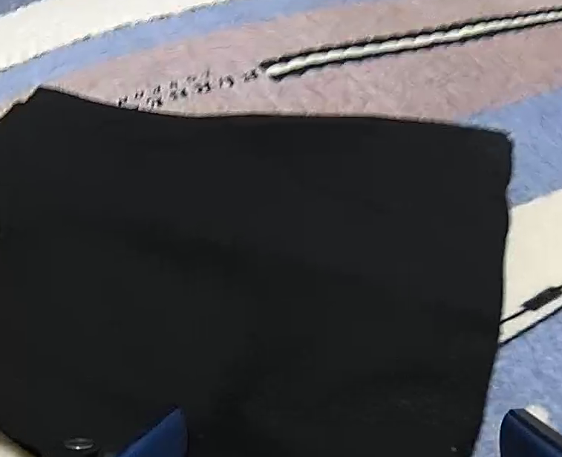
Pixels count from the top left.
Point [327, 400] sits 151mm from the camera.
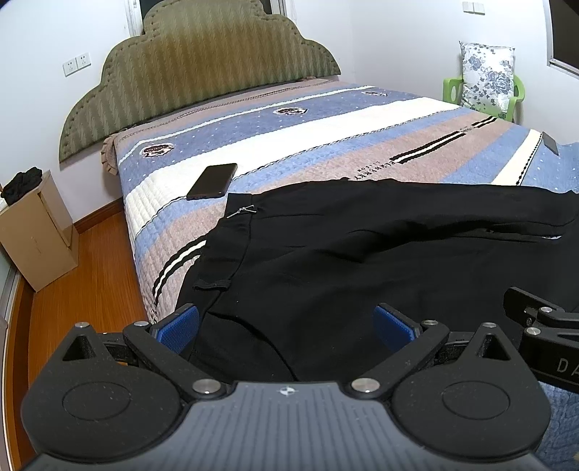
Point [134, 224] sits 490mm from the camera.
